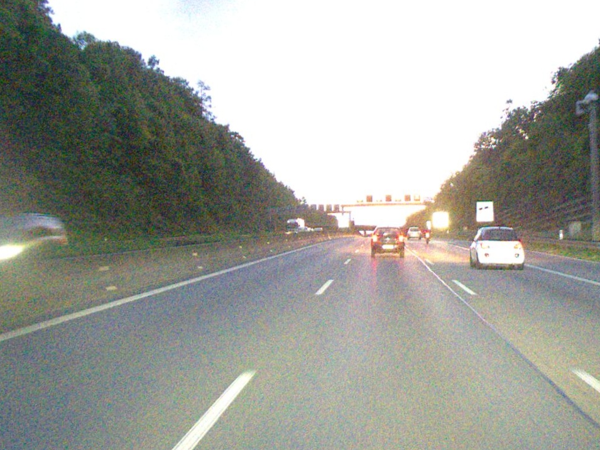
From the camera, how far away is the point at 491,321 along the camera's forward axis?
15956mm

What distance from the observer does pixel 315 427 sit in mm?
7797

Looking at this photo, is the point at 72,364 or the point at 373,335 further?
the point at 373,335

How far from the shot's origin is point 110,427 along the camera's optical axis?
7.88 meters

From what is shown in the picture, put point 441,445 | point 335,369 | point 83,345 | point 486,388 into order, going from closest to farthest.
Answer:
point 441,445 < point 486,388 < point 335,369 < point 83,345

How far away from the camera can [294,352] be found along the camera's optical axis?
486 inches

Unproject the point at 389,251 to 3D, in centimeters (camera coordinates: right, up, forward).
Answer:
(413, -114, 4652)

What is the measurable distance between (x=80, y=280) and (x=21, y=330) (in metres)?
4.97

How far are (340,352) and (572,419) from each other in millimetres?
4700

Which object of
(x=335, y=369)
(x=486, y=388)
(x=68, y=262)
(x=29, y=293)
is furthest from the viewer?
(x=68, y=262)

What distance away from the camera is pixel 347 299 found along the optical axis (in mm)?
20422

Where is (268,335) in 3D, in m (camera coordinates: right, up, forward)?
(-0.43, -1.46, 14.19)

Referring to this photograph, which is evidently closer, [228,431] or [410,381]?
[228,431]

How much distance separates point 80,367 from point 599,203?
59042mm

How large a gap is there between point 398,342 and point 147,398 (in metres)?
4.79

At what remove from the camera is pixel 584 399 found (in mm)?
8841

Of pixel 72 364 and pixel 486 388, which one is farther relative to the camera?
pixel 72 364

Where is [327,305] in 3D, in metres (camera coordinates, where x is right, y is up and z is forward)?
(0.53, -1.46, 19.48)

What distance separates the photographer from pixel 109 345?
13.2 meters

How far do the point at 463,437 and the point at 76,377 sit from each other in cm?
472

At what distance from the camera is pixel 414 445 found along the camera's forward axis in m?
7.06

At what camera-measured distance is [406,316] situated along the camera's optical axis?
1682 cm

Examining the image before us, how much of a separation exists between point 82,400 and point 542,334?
7.14 metres
